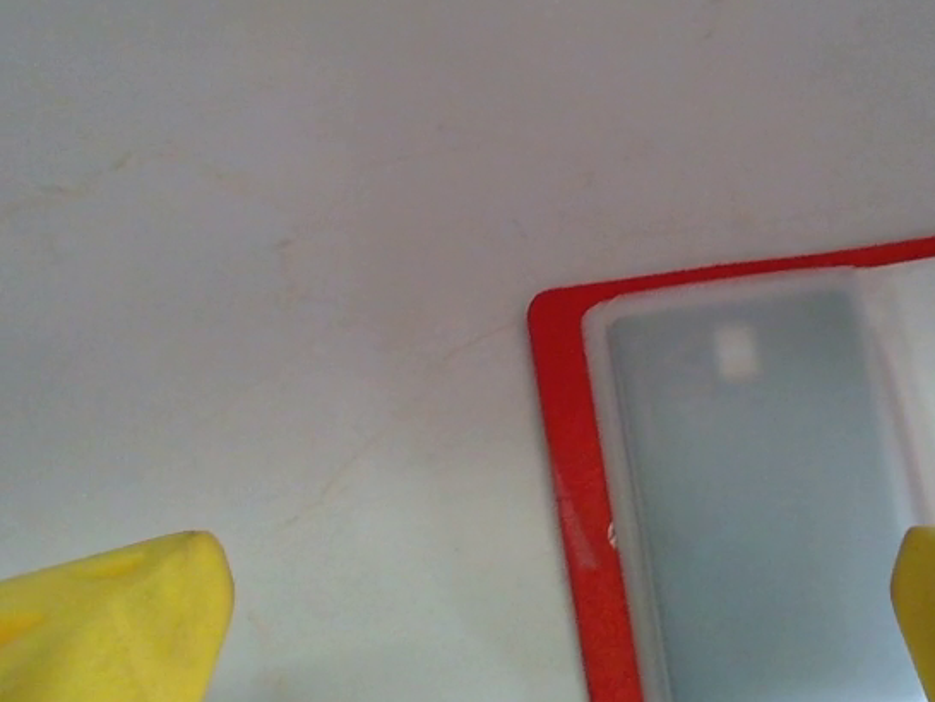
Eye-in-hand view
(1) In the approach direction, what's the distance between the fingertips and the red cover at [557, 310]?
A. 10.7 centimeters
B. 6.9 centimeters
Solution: B
